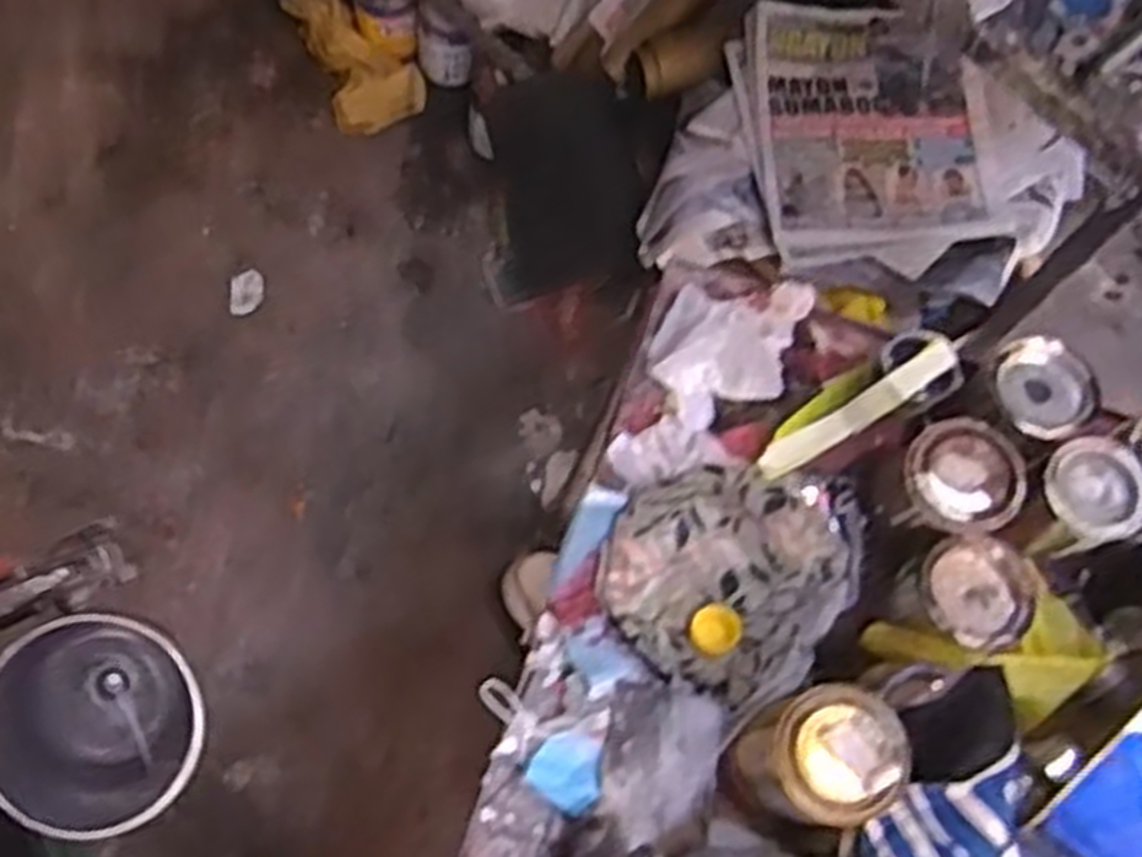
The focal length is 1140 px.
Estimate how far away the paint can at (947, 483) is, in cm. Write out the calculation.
Edge pixels: (868, 478), (1028, 477)
Real span ≈ 10.7 cm
Apparent span = √((1028 - 868)² + (478 - 477)²) = 160 px
Depth = focal length · real span / apparent span = 1140 · 10.7 / 160 = 76.2 cm
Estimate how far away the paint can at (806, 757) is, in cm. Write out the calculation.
Edge pixels: (724, 757), (910, 757)
Real span ≈ 10.9 cm
Apparent span = 910 - 724 = 186 px
Depth = focal length · real span / apparent span = 1140 · 10.9 / 186 = 66.8 cm
